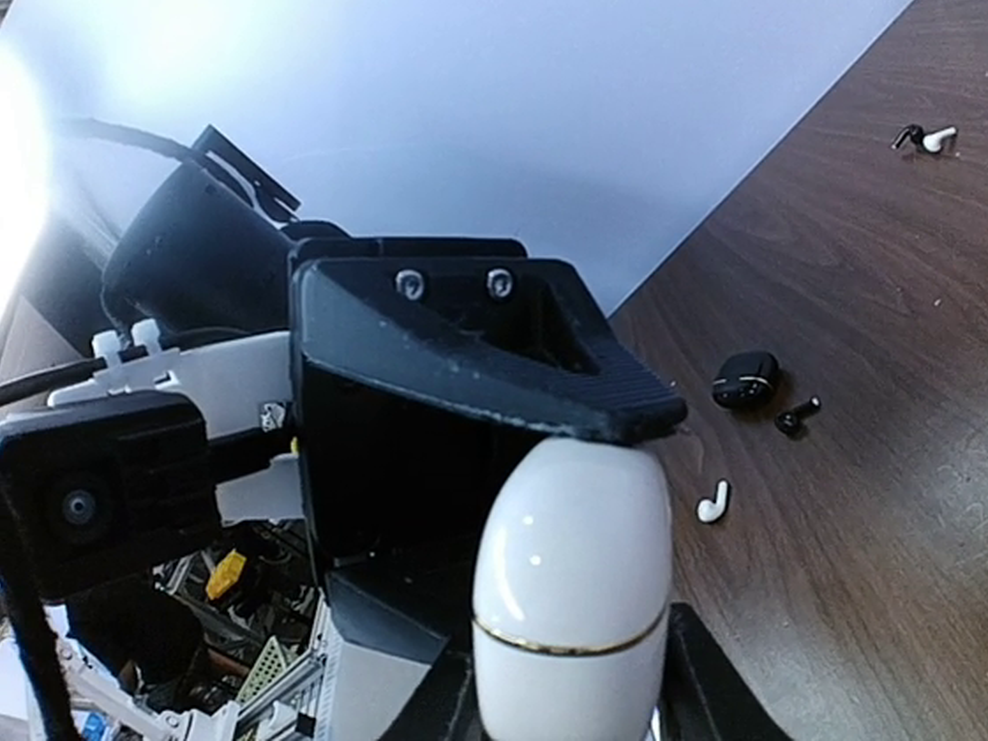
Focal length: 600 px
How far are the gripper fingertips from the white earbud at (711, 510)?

31.4 centimeters.

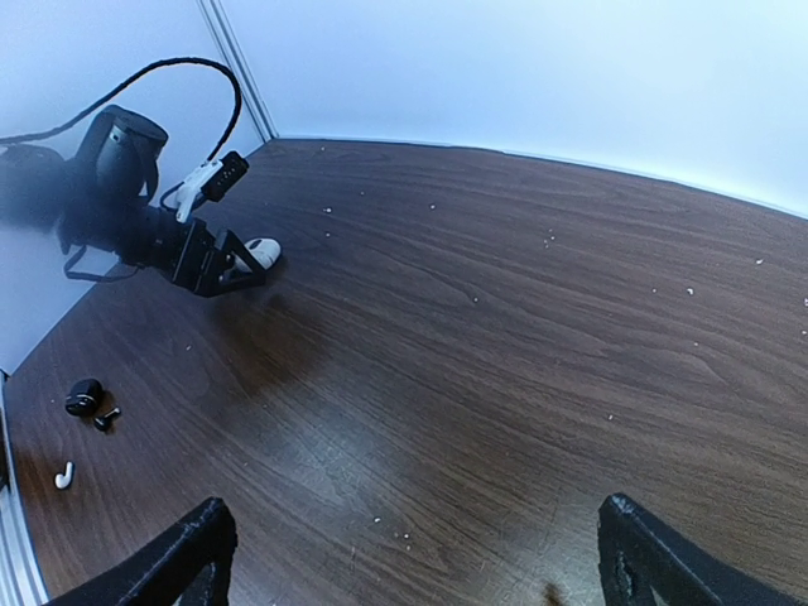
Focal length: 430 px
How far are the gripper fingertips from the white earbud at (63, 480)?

43.6 centimeters.

